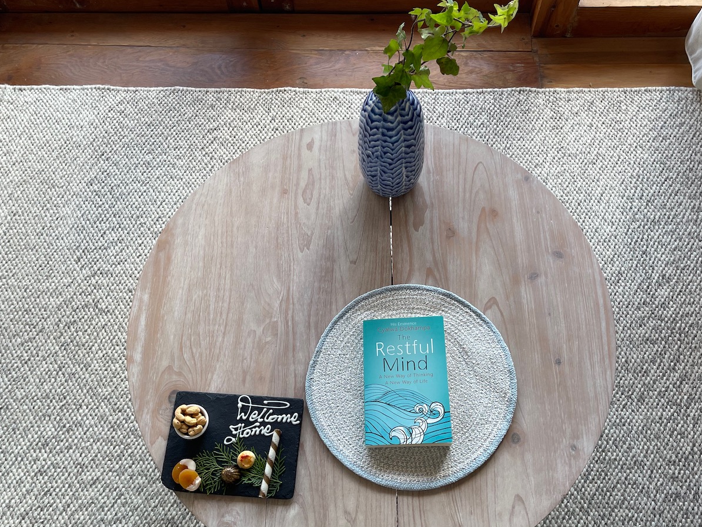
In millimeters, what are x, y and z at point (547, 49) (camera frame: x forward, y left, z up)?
(2060, -652, 711)

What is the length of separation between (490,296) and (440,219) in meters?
0.18

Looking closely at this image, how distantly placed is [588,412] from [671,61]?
4.98ft

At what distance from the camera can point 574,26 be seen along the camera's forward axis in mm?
2042

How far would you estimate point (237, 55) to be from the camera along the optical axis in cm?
209

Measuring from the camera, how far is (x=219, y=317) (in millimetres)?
1116

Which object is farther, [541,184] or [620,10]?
[620,10]

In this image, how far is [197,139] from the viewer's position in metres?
1.90

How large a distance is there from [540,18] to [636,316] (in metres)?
1.04

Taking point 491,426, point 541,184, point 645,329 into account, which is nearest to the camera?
point 491,426

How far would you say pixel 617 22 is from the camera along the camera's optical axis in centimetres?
203

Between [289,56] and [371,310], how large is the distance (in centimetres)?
126

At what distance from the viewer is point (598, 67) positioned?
2021 millimetres

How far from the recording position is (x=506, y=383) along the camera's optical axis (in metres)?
1.04

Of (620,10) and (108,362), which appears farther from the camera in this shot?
(620,10)

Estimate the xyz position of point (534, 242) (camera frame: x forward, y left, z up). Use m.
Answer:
(1.16, -0.35, 0.04)

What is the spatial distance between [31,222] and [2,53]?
0.73 meters

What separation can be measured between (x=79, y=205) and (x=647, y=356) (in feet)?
5.21

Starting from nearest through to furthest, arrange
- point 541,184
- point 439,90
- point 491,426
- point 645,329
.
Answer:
1. point 491,426
2. point 541,184
3. point 645,329
4. point 439,90

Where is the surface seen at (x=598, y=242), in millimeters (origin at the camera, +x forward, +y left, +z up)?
(1678, -677, 57)

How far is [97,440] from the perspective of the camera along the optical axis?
58.0 inches

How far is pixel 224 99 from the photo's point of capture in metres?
1.97

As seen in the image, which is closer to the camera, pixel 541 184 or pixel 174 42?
pixel 541 184
